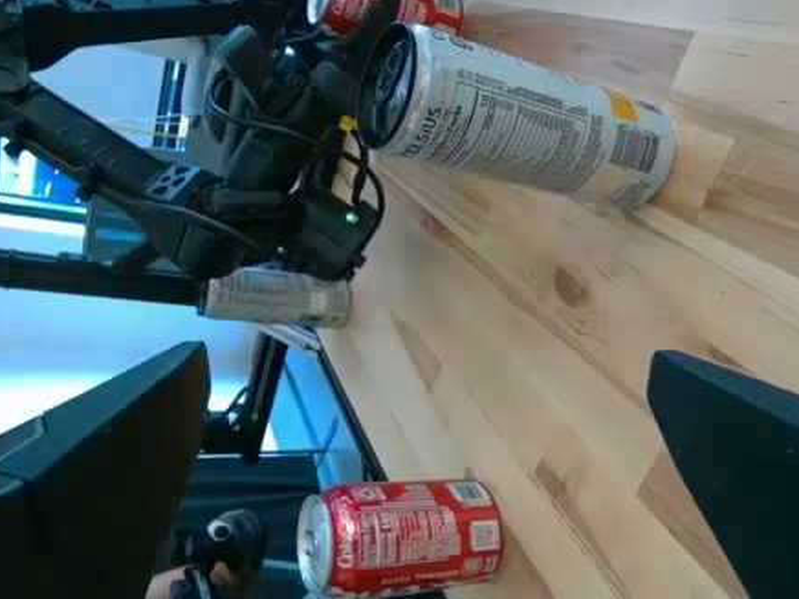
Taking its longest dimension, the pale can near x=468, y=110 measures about 16.4 centimetres.
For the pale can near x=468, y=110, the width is 5.3 centimetres.
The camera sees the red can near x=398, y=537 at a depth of 34.8 centimetres.
